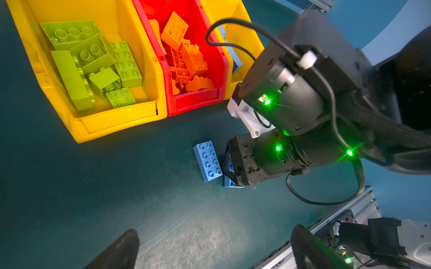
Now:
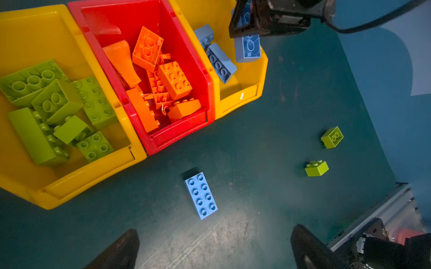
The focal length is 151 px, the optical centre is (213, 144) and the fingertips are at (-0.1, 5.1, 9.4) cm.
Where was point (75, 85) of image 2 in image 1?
[110, 44]
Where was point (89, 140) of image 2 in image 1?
[117, 92]
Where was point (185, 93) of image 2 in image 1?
[202, 71]
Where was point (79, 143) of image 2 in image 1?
[109, 93]
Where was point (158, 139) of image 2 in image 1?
[178, 102]
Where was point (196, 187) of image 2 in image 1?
[206, 151]
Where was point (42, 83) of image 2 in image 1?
[81, 36]
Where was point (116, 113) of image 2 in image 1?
[153, 66]
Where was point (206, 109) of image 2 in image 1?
[219, 86]
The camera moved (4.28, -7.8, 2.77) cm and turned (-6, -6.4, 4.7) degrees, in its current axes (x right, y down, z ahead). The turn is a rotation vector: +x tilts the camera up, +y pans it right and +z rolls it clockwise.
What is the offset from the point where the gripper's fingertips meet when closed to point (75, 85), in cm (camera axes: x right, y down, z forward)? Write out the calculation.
Same point in image 1: (110, 44)
Lens distortion: small, but non-square pixels can throw off triangulation
Depth ~ 20.2 cm
Right of the camera ~ -18.5 cm
Down from the camera ~ -7.4 cm
Offset = (right, down, depth) - fingertips = (-18.5, -7.4, 20.2) - (-0.1, 5.1, 9.4) = (-18.4, -12.5, 10.8) cm
If I closed now, would that point be between the fingertips? no
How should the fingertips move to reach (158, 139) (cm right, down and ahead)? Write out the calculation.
Same point in image 1: (178, 102)
Lens distortion: small
With the camera's turn undone = (178, 102) rotated by (6, 6.4, -4.7) degrees = (191, 88)
Disparity in y = 88 - 139 = -51 px
Pixels from centre = 88 - 144 = -56 px
Depth = (focal length * move down - pixels from centre * move ahead) / disparity = (151 * (-7.8) - (-56) * 2.77) / (-51) = (-1177.8 - (-155.12)) / (-51) = -1022.68 / (-51) = 20.1 cm
Right of the camera ~ -7.3 cm
Down from the camera ~ -0.5 cm
Offset = (right, down, depth) - fingertips = (-7.3, -0.5, 20.1) - (-0.1, 5.1, 9.4) = (-7.2, -5.6, 10.7) cm
If I closed now, would that point be between the fingertips? no
